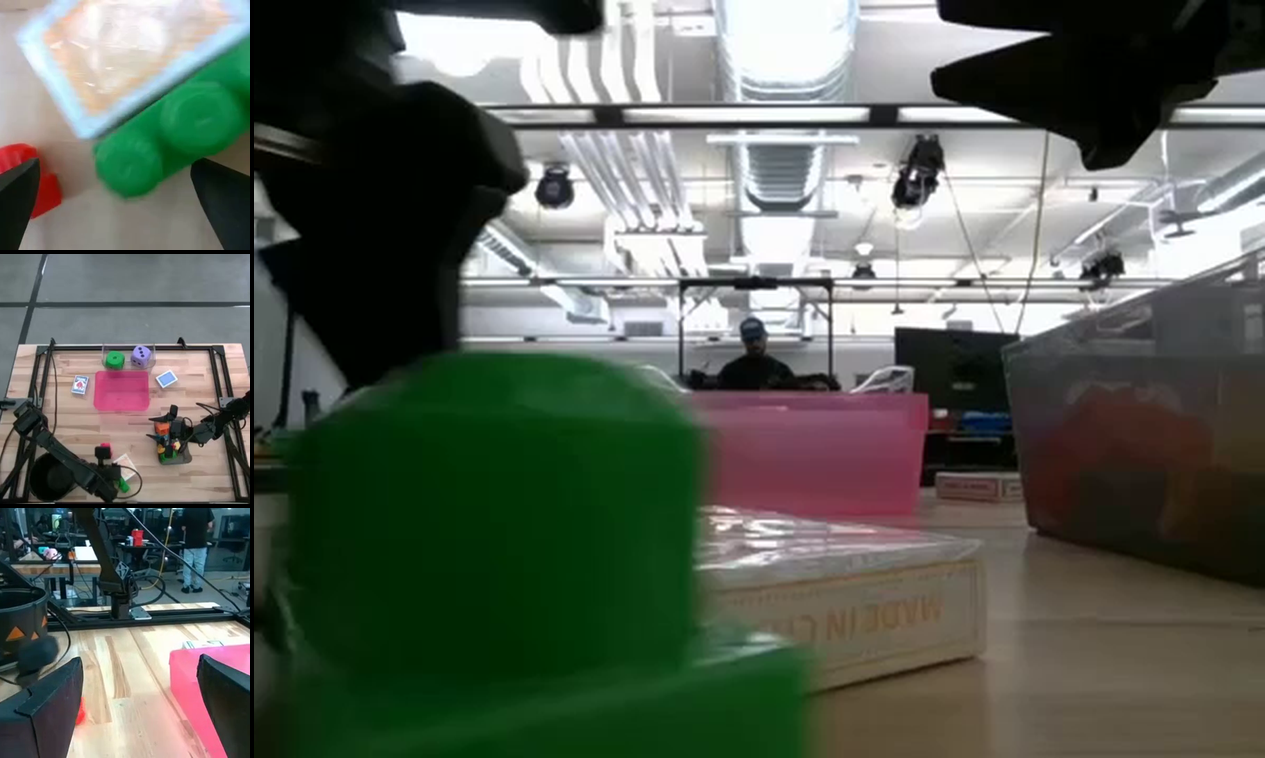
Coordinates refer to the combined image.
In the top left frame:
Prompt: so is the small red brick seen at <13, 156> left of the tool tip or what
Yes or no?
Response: Yes.

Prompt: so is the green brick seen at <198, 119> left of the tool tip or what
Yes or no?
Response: No.

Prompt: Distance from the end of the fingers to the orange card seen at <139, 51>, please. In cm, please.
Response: ~5.5 centimetres.

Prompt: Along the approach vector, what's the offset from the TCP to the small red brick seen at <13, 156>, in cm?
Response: ~0.9 centimetres.

